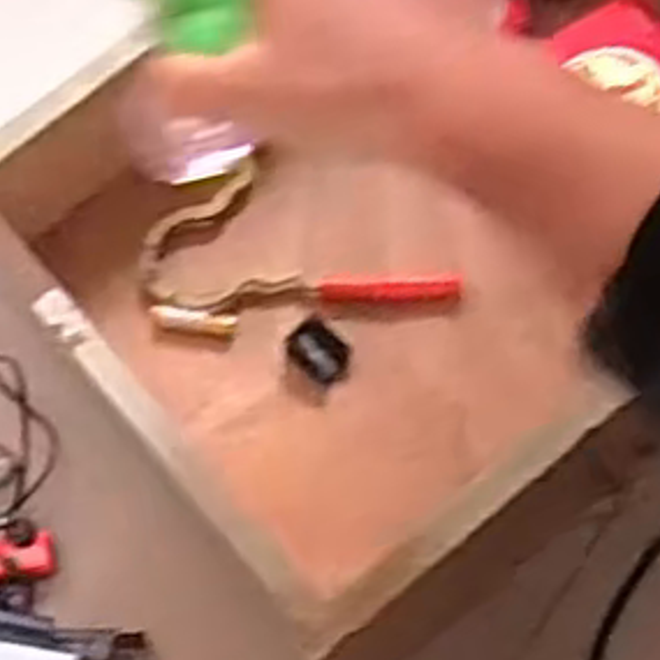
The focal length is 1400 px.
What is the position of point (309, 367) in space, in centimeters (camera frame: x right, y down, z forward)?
(-1.1, 1.9, 70.9)

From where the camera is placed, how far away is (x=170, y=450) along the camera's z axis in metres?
0.622

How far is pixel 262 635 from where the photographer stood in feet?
2.266

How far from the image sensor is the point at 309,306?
72.9 cm

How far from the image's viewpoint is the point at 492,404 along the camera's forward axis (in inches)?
27.33

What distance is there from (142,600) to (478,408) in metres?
0.193

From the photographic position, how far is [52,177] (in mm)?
695

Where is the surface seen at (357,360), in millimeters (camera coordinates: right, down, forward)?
(14, 16, 717)

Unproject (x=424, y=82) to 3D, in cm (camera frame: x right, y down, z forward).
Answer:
(2.9, -7.6, 44.2)

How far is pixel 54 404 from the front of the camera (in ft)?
2.340

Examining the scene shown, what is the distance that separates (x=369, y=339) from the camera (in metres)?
0.721

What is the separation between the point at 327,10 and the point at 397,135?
1.86 inches

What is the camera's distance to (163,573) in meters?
0.696

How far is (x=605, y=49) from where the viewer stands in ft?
2.408
